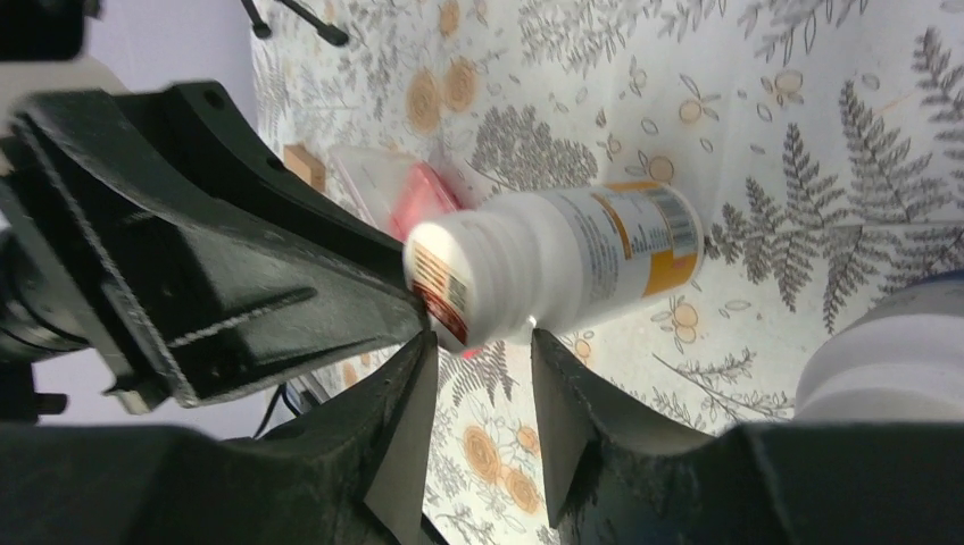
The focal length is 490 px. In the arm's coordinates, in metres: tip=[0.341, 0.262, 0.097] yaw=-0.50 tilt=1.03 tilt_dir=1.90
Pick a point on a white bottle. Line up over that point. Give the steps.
White bottle: at (543, 260)
Where the gripper would land: (660, 284)
Gap right in the picture: about 0.012 m, after correcting for the viewing angle (in raw pixels, the point is left of the landing spot)
Gap up in the picture: about 0.024 m
Picture right, in the arm's axes = (cos(yaw), sin(yaw)) = (cos(-0.50), sin(-0.50)) = (0.878, -0.479)
Picture up, in the arm's axes = (-sin(yaw), cos(yaw)) = (0.479, 0.878)
Move = gap right * picture right + gap up * picture up = 0.012 * (0.878, -0.479) + 0.024 * (0.479, 0.878) = (0.022, 0.015) m
Target = tip + move = (0.341, 0.262) + (0.022, 0.015) = (0.363, 0.277) m
Distance to move = sqrt(0.022^2 + 0.015^2) = 0.027 m
Lined up before moving (within 0.02 m)? 0.027 >= 0.02, so no
